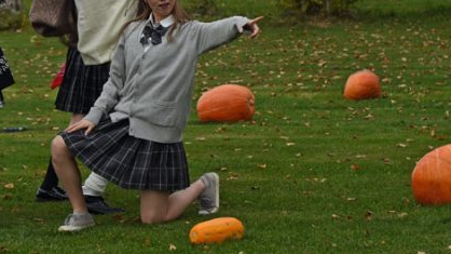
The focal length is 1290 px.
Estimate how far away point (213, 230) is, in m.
6.559
